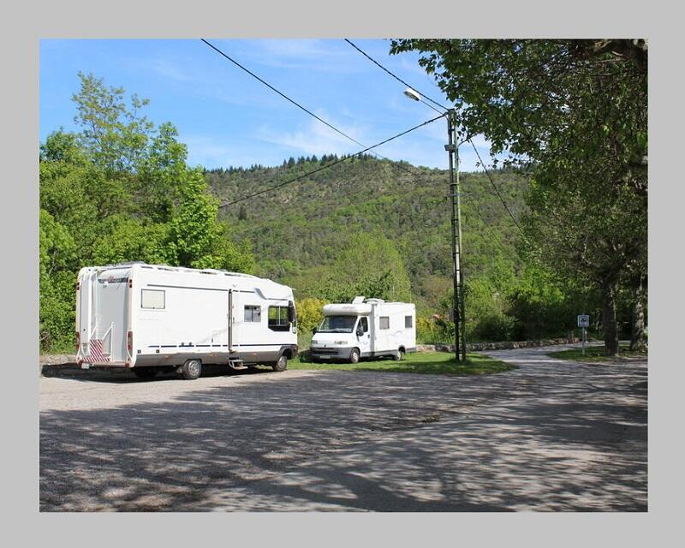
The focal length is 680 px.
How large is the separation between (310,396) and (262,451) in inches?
247

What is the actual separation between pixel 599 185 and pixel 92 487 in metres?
13.8

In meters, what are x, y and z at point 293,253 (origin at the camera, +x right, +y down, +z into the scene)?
(-5.13, -2.10, 70.62)

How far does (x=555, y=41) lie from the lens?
9.66 metres

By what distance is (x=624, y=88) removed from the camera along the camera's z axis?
11250 millimetres

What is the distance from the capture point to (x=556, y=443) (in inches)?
371

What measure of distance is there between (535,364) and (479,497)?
74.4ft

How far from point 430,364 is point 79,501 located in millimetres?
19968

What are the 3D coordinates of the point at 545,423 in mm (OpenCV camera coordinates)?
(3378, 2492, 11297)

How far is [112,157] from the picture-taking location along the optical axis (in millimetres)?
40344

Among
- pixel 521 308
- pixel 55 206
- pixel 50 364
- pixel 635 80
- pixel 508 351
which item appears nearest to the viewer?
pixel 635 80

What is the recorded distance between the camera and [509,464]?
26.1ft

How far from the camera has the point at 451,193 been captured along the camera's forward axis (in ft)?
80.7

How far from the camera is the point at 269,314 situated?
2256 centimetres

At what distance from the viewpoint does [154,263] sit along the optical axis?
29.0 m

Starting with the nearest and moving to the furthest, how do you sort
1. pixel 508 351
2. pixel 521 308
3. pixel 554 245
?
1. pixel 554 245
2. pixel 508 351
3. pixel 521 308

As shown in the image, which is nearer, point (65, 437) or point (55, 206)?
point (65, 437)

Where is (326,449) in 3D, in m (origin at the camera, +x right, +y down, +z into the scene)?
(-0.21, 2.35, 9.06)

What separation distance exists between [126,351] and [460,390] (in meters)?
8.56

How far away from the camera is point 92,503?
635cm

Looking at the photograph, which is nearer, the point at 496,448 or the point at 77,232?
the point at 496,448

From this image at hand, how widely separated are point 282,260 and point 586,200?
51.5m

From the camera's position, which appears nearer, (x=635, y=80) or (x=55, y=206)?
(x=635, y=80)
